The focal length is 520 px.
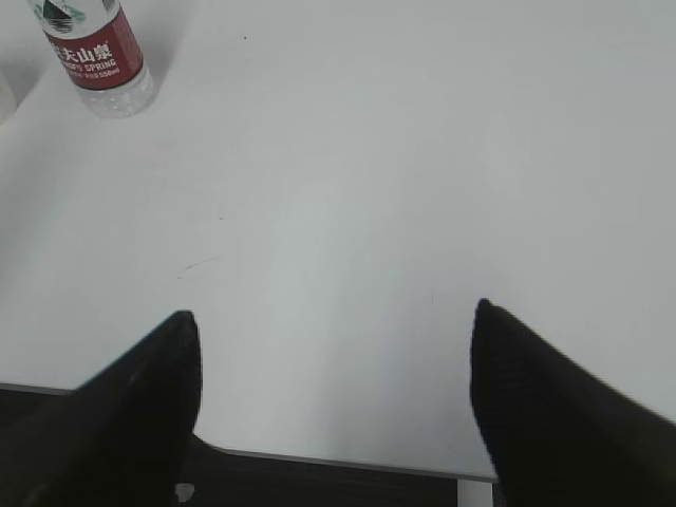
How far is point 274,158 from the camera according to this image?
1.396 feet

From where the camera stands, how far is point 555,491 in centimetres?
8.1

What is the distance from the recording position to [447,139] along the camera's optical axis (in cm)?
43.2

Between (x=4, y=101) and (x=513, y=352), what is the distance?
50.9 centimetres

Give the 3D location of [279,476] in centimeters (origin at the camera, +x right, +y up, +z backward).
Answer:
(-3.5, -13.9, -30.0)

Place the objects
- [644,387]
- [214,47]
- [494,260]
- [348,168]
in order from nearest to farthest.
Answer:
[644,387]
[494,260]
[348,168]
[214,47]

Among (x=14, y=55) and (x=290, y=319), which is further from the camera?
(x=14, y=55)

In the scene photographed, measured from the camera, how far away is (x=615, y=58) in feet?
1.585

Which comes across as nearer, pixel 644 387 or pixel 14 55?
pixel 644 387

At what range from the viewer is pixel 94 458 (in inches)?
2.82

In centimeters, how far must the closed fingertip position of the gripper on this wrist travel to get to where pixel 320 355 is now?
21.6

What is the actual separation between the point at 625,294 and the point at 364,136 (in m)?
0.227

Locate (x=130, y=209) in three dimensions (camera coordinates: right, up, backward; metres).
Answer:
(-0.161, 0.019, -0.400)

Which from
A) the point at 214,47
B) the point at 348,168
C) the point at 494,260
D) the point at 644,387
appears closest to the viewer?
the point at 644,387

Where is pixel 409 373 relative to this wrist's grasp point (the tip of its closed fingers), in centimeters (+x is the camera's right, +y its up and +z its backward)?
(4.4, -6.1, -20.1)

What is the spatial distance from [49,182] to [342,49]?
28.5 centimetres

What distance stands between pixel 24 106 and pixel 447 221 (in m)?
0.386

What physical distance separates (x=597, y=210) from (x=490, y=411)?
0.326m

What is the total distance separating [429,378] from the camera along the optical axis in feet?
1.051

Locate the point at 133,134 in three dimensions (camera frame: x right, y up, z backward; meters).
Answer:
(-0.176, 0.085, -0.445)

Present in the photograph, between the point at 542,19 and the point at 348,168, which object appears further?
the point at 542,19

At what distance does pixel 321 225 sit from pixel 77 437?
1.041ft

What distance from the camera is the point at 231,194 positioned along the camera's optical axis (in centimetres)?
40.5

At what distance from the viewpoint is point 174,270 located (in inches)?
14.49

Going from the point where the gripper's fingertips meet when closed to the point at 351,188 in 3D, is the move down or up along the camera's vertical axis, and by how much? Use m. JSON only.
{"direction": "up", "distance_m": 0.061}

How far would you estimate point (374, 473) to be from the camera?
0.971 feet

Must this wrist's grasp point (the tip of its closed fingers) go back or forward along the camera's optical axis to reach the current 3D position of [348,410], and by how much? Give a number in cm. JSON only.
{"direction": "forward", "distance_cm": 19.0}
